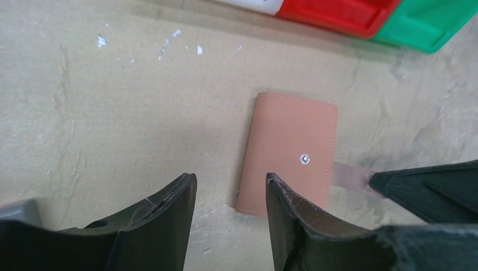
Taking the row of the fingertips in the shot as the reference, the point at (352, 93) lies above it.
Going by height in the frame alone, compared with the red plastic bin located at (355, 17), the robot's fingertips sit lower.
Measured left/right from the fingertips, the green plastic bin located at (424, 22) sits 213 millimeters right.
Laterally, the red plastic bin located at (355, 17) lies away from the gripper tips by 116 millimeters right.
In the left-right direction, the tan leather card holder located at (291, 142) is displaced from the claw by 49 millimeters right.
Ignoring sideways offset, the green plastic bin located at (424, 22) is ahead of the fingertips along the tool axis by 197 millimeters.
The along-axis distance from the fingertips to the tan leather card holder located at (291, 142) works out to 54 millimeters.
